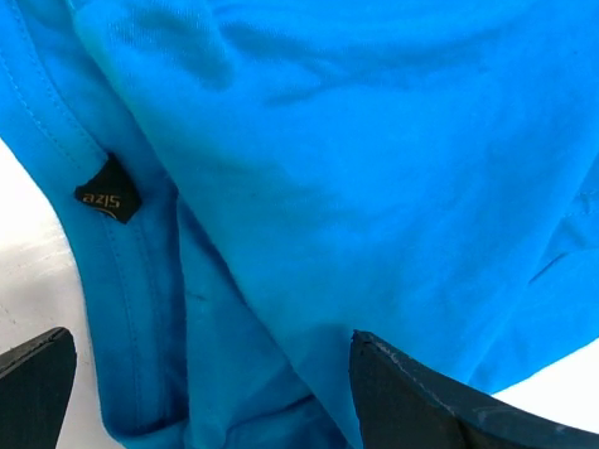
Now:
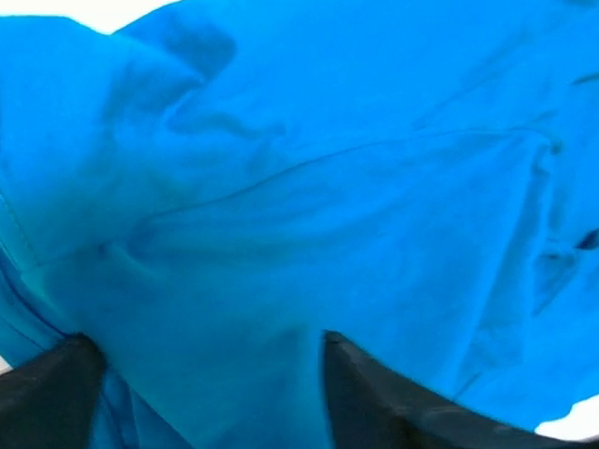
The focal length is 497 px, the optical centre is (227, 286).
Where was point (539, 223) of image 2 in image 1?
out of view
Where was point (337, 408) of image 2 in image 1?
on the gripper
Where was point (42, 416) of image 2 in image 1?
on the gripper
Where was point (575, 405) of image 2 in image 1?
out of view
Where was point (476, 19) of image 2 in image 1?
out of view
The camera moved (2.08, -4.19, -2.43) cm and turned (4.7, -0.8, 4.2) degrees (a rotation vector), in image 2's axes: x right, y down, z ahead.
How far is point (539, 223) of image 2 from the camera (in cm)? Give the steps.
Match in image 1: out of view, so can't triangulate
Estimated depth: about 19.4 cm
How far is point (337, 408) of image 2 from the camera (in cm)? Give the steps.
Match in image 1: it moves with the camera, so can't triangulate
Estimated depth: about 12.3 cm
